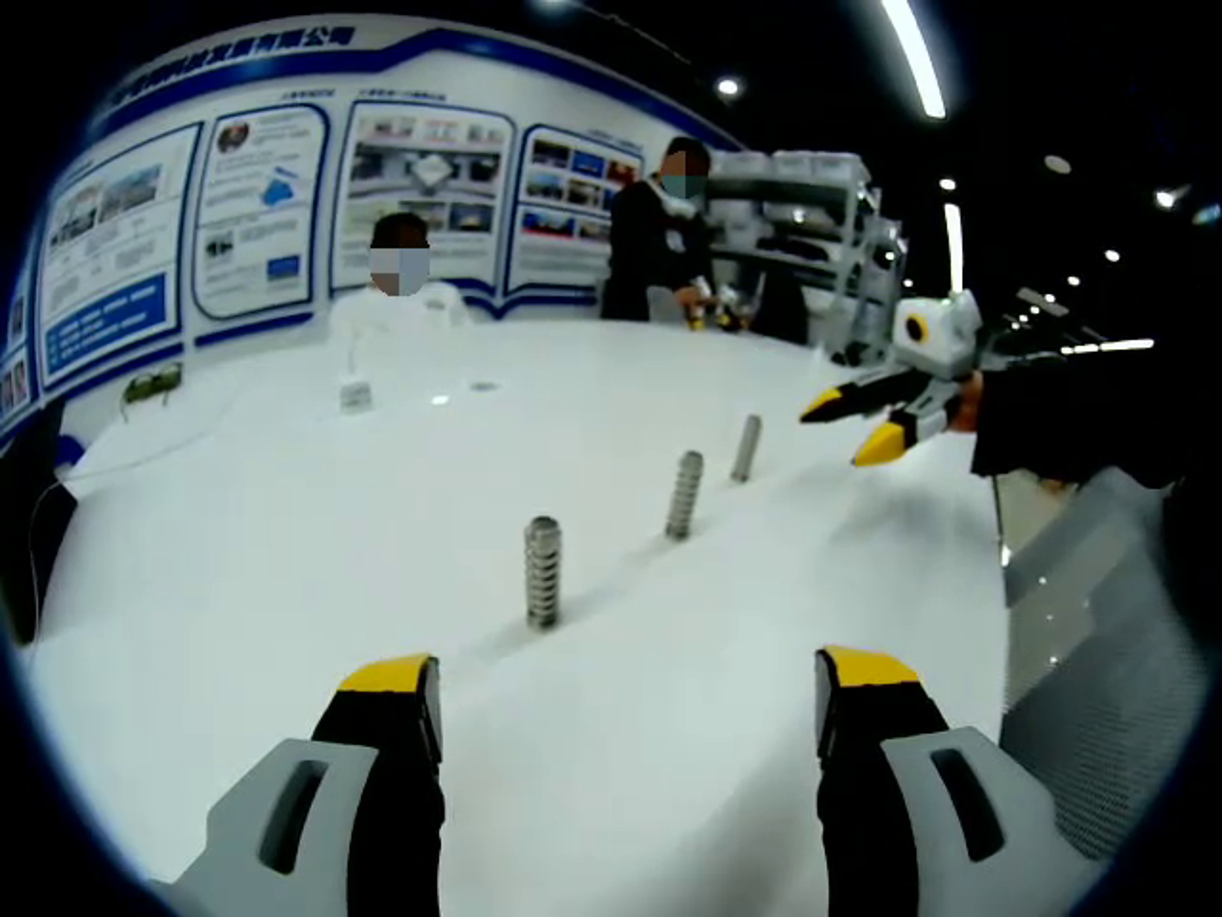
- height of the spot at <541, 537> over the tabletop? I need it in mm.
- 55 mm
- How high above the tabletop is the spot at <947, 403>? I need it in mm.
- 118 mm
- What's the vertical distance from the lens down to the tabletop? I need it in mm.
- 151 mm
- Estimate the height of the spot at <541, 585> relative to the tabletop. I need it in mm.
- 29 mm
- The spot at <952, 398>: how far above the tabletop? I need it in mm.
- 123 mm
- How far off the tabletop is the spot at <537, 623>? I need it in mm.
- 0 mm
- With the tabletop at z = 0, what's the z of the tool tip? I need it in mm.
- 48 mm
